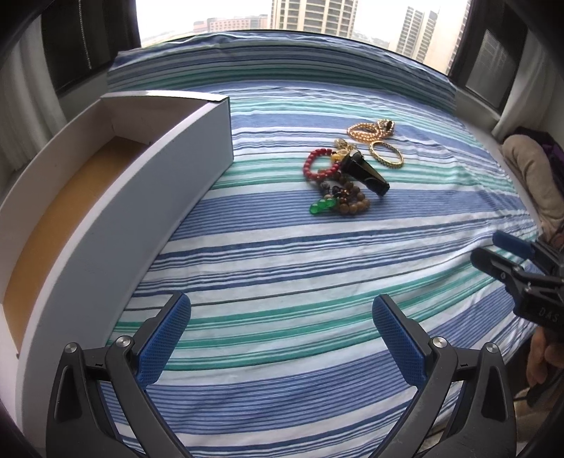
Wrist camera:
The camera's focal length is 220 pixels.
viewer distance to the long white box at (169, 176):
18 cm
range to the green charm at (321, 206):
25 cm
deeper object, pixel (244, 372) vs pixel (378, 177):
Pixel (378, 177)
